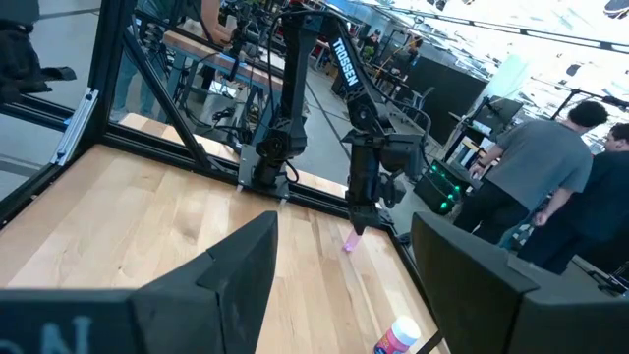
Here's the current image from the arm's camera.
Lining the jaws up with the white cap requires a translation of twelve centimetres to the right and thirty-two centimetres down.
